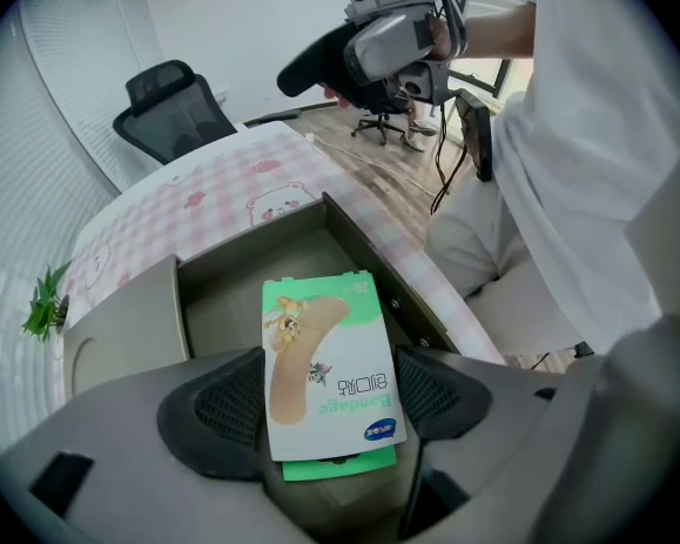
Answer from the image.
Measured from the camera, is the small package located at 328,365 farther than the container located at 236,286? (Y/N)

N.

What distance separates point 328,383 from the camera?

8.1 cm.

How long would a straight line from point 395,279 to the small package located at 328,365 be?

6.4 cm.

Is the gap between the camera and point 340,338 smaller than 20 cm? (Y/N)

Y.

